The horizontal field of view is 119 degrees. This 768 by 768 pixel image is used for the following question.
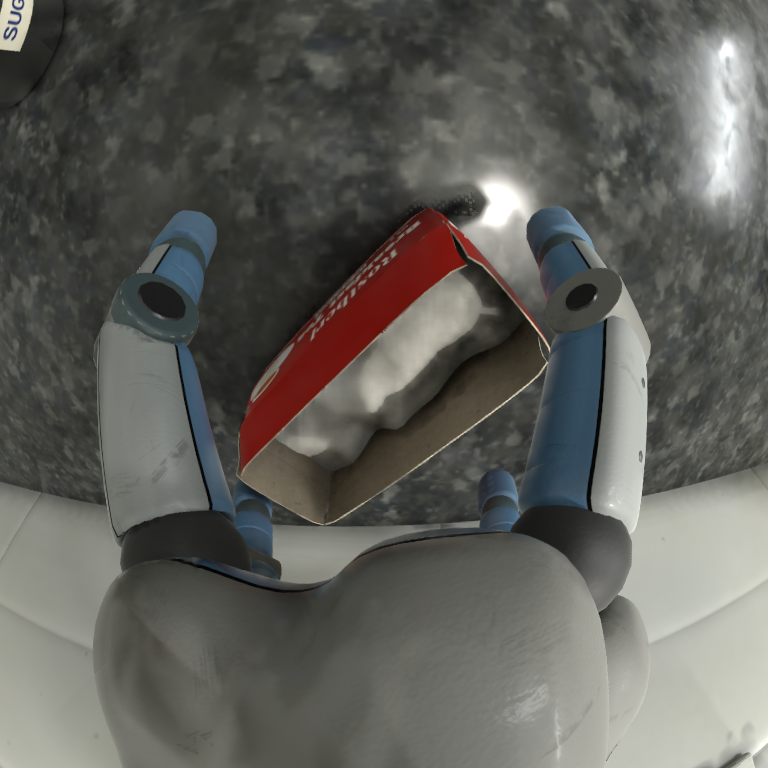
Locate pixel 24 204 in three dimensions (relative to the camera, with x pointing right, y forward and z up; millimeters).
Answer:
(-233, 137, 116)

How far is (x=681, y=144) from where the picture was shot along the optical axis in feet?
0.446

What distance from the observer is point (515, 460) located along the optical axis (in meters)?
0.262

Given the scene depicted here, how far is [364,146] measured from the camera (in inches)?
5.86

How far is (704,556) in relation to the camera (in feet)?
0.760

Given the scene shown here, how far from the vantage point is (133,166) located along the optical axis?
5.55 inches

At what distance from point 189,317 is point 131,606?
0.204 feet

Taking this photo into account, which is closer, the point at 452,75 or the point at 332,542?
the point at 452,75

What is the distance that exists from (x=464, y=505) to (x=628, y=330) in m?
0.252

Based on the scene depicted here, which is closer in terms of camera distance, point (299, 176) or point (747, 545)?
point (299, 176)

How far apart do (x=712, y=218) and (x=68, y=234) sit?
412 mm

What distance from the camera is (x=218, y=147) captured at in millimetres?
143

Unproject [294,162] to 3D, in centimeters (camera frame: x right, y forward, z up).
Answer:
(-4.3, 15.1, 10.6)

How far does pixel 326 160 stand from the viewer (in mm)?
152

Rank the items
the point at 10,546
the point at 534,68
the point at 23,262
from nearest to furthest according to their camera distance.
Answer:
the point at 534,68, the point at 23,262, the point at 10,546

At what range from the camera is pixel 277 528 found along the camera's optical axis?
0.960ft

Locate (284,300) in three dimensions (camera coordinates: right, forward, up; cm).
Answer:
(-5.3, 19.0, 4.5)

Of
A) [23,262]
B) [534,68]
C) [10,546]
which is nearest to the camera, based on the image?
[534,68]

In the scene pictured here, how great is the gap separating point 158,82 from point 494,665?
9.26 inches

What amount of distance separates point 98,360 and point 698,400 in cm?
38.1

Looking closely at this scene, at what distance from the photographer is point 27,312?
0.177m

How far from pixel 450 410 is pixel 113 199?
0.700 feet

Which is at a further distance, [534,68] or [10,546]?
[10,546]
